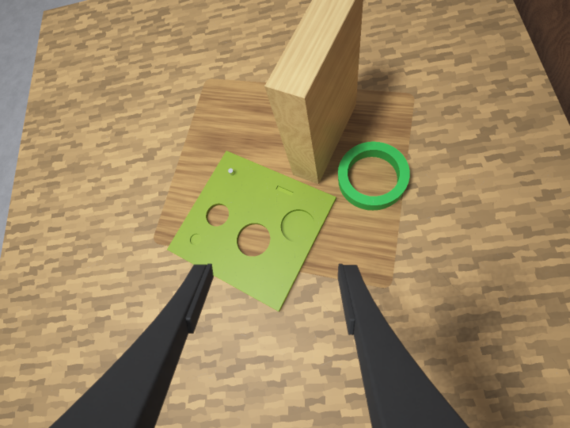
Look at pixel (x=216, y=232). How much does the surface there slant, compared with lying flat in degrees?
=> about 0°
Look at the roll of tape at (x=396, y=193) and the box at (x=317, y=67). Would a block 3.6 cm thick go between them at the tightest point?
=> no
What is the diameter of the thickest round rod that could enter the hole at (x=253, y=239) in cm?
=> about 5.3 cm
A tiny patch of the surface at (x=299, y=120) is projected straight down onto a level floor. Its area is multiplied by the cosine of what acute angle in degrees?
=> about 90°
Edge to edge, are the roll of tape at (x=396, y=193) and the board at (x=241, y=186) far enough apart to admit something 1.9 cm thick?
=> no
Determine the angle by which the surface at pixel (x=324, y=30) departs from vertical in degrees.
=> about 90°
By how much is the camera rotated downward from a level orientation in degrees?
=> about 70°
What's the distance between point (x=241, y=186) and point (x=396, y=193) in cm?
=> about 23.9 cm
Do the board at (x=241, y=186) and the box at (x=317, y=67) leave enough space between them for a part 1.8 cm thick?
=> no
